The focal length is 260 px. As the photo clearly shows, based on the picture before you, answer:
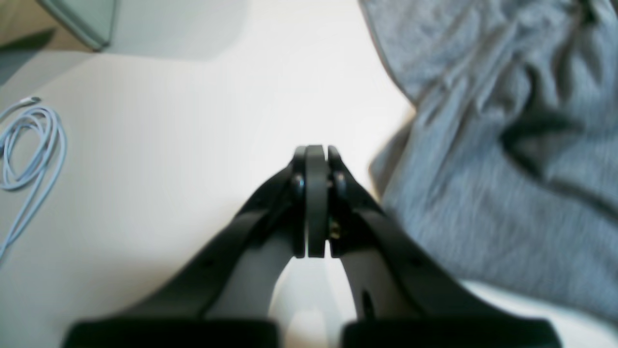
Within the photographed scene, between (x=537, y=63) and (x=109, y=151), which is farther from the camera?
(x=109, y=151)

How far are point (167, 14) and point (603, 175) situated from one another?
0.42 metres

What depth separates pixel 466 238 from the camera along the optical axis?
164mm

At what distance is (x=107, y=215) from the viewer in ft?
0.79

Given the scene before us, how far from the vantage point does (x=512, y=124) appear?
17.9 cm

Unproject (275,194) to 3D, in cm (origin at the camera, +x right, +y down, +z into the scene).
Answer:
(-1.3, 0.6, 8.9)

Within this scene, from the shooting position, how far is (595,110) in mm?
168

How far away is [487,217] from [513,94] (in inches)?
3.65

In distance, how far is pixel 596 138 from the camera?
0.16 m

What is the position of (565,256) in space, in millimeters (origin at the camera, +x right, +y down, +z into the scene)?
(144, 46, 149)

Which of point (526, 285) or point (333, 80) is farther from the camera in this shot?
point (333, 80)

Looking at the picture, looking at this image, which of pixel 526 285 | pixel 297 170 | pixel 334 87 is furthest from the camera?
pixel 334 87

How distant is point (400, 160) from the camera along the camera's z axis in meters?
0.19

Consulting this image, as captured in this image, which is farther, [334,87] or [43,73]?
[43,73]

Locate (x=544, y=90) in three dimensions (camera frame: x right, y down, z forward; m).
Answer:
(0.161, -0.060, 0.181)

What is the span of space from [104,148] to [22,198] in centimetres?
9.6

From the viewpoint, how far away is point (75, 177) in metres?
0.26

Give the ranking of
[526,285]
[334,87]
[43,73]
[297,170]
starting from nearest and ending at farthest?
[297,170] < [526,285] < [334,87] < [43,73]

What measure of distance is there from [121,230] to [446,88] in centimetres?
29.7

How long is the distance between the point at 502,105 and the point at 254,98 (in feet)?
0.65

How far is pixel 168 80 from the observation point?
27.6 cm

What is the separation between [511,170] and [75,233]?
1.194 feet

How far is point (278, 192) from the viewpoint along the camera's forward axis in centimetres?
9.0
